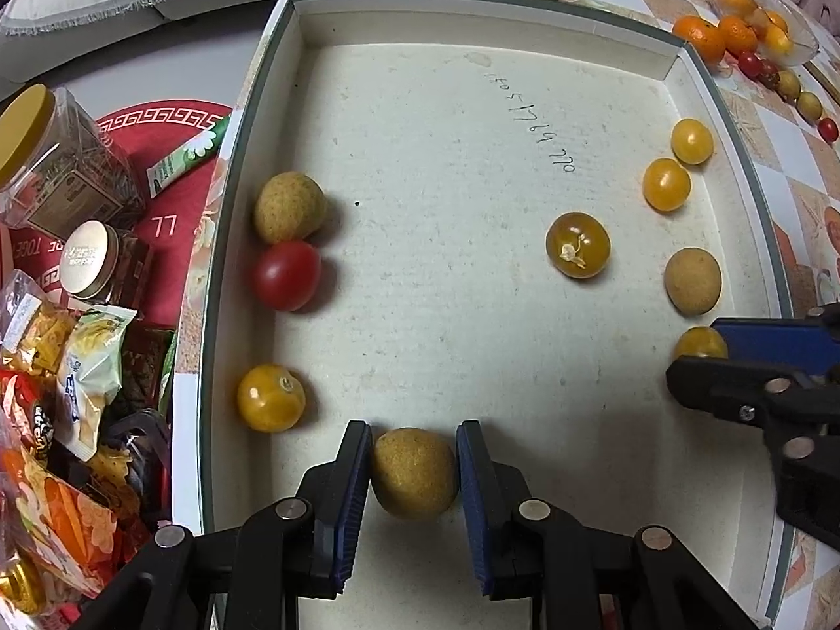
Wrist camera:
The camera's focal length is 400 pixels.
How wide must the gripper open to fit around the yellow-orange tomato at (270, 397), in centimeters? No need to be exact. approximately 2 cm
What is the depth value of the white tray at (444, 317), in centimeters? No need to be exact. approximately 14 cm
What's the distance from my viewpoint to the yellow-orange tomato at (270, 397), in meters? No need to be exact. approximately 0.11 m
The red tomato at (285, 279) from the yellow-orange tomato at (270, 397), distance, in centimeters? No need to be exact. approximately 4 cm
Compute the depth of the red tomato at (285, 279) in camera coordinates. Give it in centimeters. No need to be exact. approximately 12 cm
